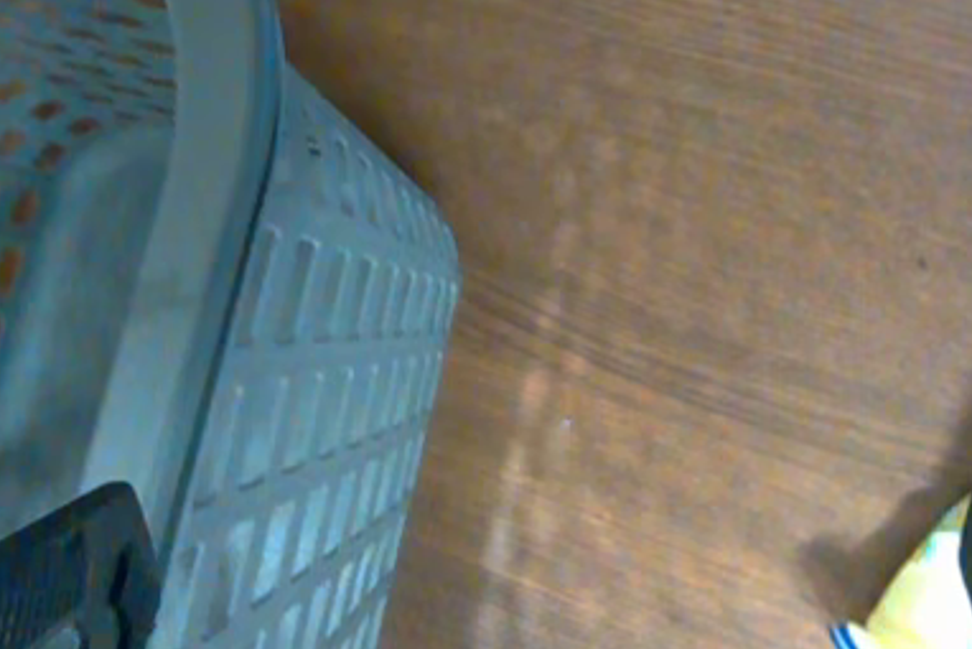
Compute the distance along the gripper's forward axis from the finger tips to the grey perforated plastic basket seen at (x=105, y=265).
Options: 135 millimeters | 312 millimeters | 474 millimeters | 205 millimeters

312 millimeters

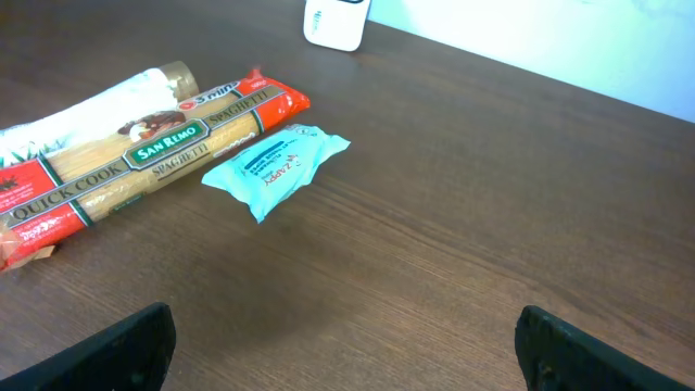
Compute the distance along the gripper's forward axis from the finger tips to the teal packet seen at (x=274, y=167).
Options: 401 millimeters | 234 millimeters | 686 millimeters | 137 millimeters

234 millimeters

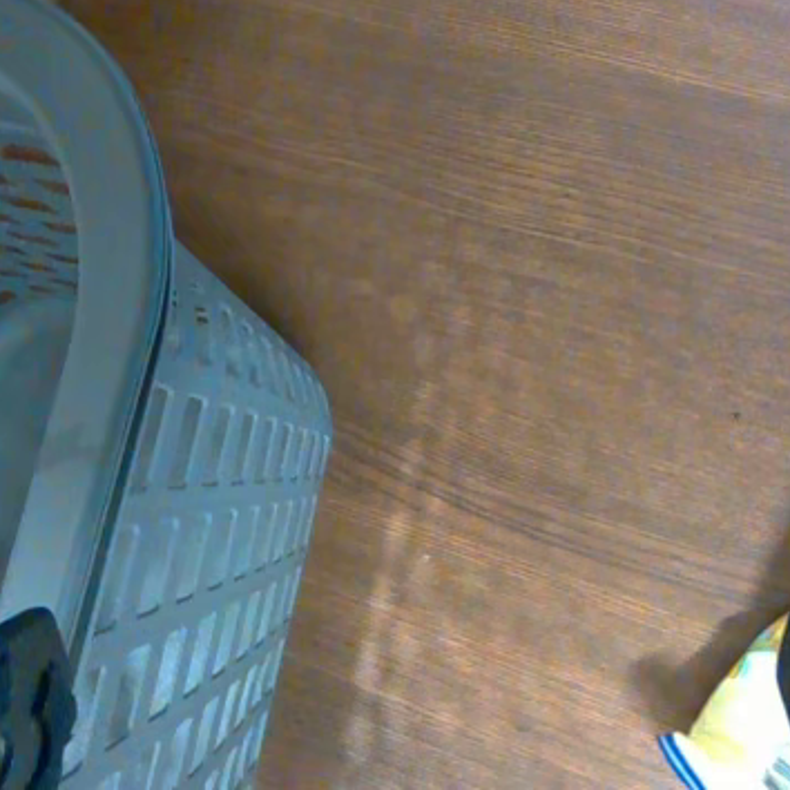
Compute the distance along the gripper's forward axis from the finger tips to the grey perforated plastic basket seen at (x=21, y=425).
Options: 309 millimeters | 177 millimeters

309 millimeters

